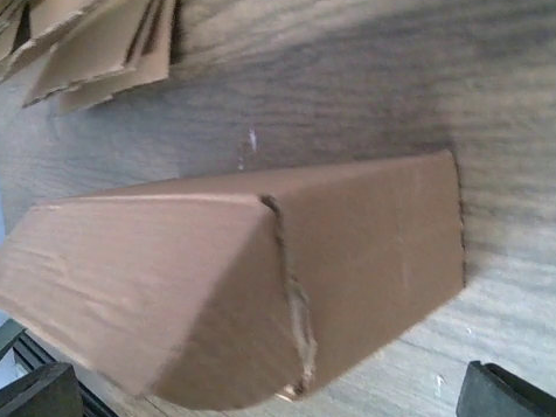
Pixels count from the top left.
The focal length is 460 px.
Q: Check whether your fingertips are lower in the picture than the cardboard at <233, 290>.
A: Yes.
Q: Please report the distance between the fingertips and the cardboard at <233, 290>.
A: Approximately 0.022 m.
